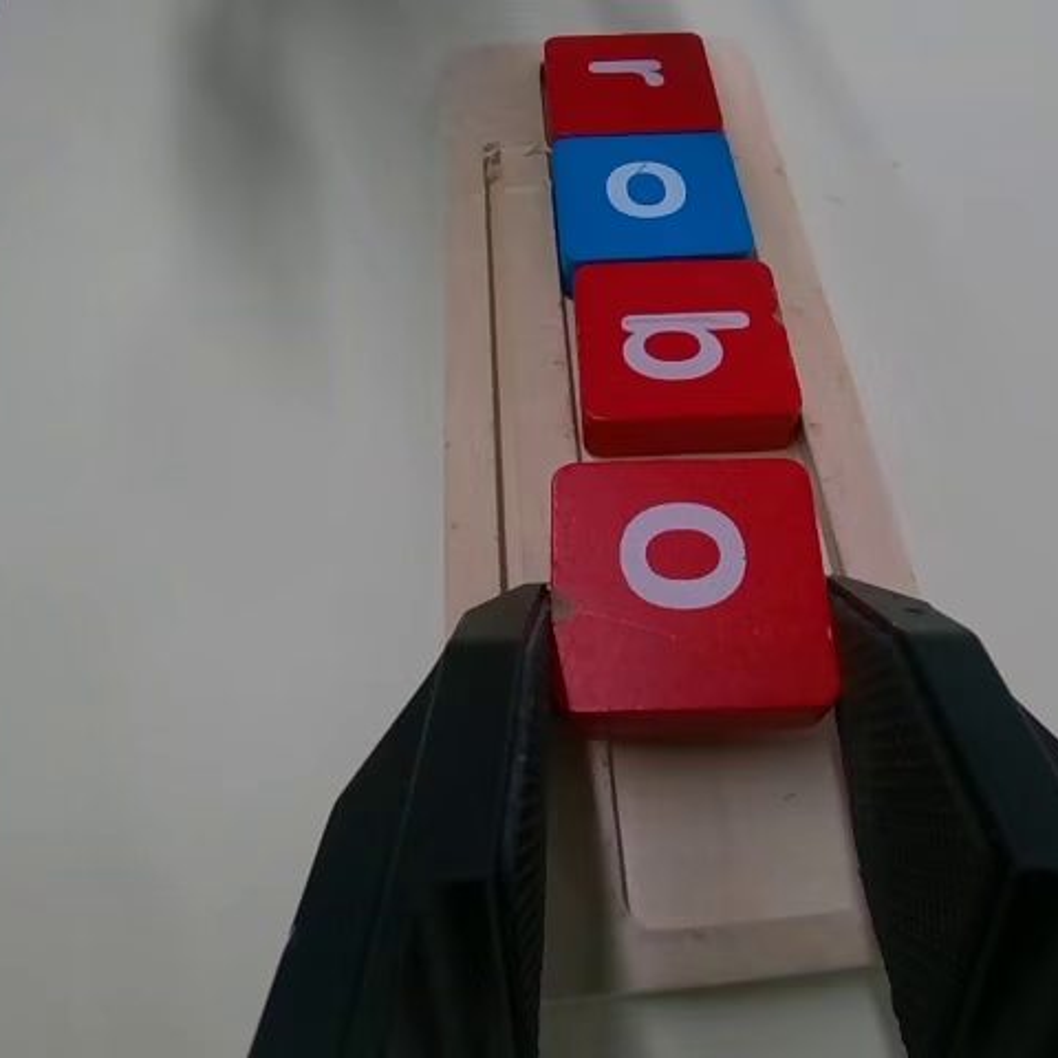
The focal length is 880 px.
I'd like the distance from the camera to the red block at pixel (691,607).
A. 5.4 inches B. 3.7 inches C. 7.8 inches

B

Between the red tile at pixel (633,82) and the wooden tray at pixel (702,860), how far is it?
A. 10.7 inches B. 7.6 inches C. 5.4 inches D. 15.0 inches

C

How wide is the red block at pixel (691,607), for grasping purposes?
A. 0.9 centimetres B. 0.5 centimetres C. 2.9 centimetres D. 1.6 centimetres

C

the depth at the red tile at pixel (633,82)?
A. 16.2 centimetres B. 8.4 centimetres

A

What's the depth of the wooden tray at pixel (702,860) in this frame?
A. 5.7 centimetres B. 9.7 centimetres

B

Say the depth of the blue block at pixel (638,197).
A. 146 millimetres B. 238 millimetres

A

